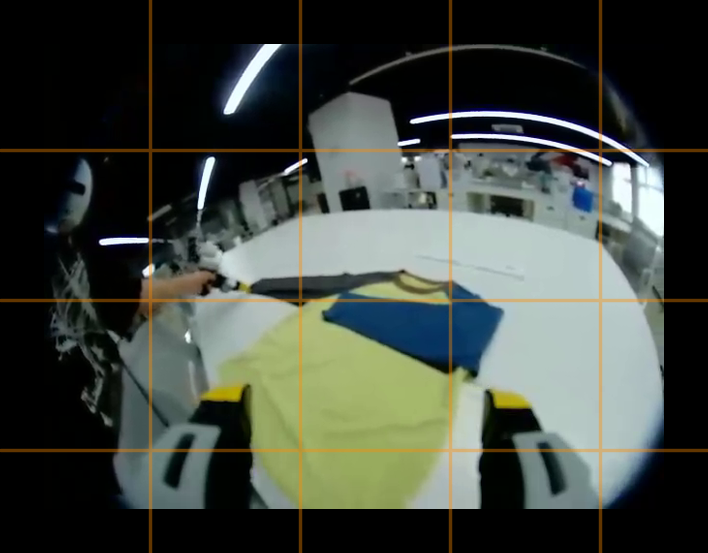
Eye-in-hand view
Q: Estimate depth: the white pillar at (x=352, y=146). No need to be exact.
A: 96 inches.
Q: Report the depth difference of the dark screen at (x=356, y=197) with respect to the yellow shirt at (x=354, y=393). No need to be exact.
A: 92 inches.
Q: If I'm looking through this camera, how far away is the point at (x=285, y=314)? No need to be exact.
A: 17 inches.
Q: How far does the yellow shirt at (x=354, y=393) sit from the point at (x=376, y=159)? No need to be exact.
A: 129 inches.
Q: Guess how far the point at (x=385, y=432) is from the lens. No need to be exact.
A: 7 inches.
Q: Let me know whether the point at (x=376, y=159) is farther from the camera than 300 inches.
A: No.
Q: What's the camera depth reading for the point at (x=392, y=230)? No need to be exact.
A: 32 inches.
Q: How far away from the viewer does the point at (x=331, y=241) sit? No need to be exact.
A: 33 inches.
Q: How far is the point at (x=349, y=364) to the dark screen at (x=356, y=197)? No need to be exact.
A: 106 inches.
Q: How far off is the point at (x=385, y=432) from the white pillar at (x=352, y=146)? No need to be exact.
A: 129 inches.
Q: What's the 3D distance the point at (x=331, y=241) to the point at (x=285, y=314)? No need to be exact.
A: 19 inches.
